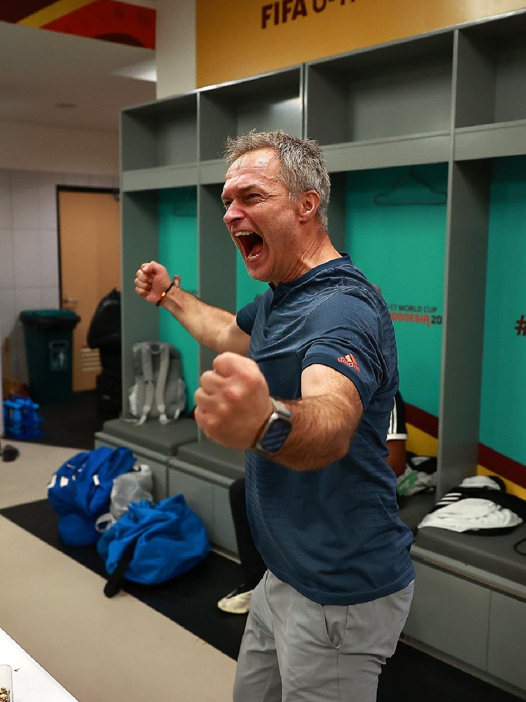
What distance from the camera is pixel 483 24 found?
2728 mm

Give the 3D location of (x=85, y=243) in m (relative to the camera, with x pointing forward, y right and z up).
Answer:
(8.23, -2.06, 1.25)

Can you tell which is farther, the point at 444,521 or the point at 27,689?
the point at 444,521

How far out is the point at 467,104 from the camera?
287 cm

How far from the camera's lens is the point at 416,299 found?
11.4 feet

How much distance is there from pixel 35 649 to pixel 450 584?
1694mm

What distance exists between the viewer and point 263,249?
1.60 metres

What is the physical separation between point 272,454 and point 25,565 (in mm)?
3056

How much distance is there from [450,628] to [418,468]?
0.80m

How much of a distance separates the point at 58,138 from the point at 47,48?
2.98 metres

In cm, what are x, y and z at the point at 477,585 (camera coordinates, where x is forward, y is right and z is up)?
(264, 79, -87)

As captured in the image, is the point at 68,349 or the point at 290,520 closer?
the point at 290,520

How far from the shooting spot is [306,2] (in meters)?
3.68

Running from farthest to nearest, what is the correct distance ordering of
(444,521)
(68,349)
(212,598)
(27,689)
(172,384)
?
1. (68,349)
2. (172,384)
3. (212,598)
4. (444,521)
5. (27,689)

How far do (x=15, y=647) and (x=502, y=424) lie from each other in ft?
7.47

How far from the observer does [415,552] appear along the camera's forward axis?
9.27 ft

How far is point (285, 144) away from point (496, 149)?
1.38 meters

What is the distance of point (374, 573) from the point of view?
150cm

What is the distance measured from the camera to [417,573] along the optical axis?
9.27ft

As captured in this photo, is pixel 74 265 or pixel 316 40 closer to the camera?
pixel 316 40

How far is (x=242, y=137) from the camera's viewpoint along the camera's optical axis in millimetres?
1708

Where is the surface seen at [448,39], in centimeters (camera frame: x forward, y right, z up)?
(289, 75, 126)

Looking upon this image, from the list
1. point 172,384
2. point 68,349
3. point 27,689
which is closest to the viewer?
point 27,689
